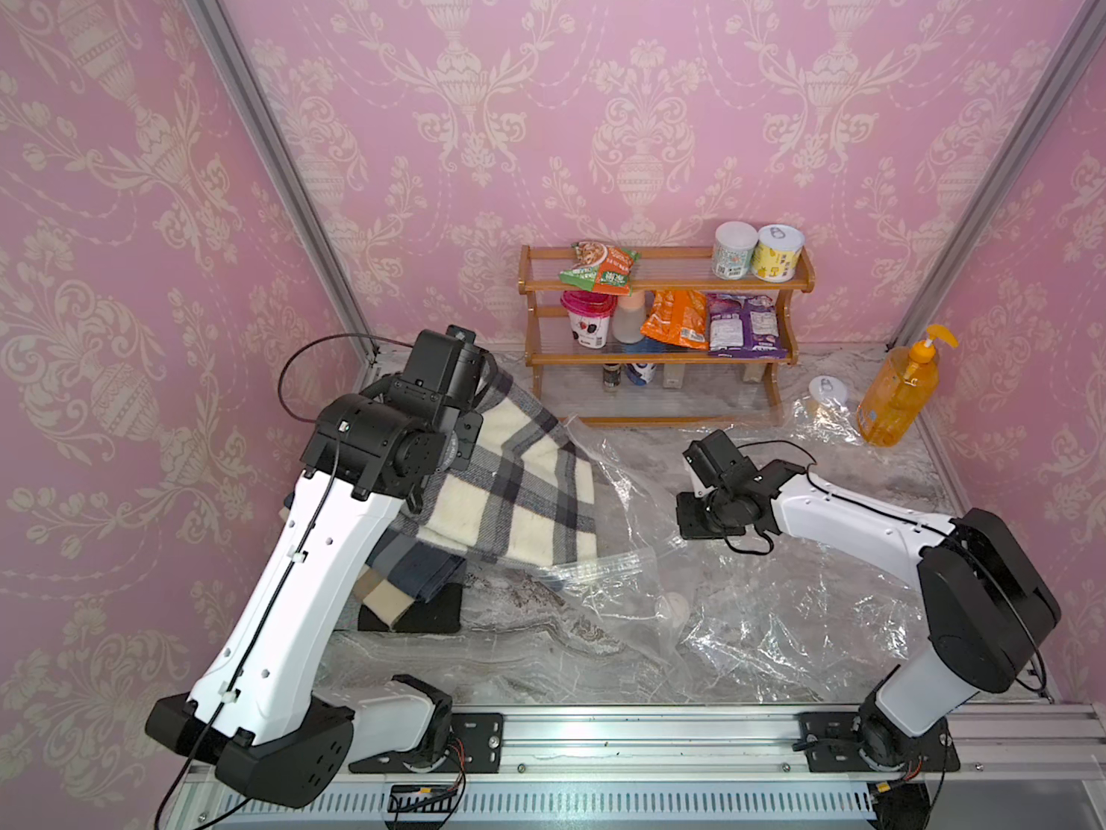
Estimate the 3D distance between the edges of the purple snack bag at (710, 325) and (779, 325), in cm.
12.7
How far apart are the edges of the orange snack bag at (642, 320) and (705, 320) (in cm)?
12.3
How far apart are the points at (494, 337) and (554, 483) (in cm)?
52.3
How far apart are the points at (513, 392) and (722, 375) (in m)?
0.574
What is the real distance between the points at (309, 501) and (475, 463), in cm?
31.8
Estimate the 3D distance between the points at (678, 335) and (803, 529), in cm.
48.8
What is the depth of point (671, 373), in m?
1.098
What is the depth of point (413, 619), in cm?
83.3
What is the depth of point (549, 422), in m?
0.821
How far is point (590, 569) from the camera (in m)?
0.749
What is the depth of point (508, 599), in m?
0.883
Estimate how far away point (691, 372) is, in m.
1.183
